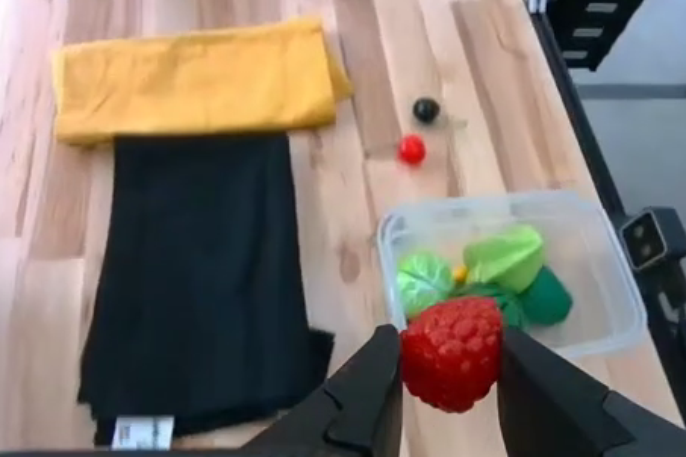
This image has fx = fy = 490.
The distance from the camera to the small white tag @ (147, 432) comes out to 32.3 cm.
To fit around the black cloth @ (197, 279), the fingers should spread 14.7 cm.
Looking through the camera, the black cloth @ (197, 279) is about 37.5 cm away.
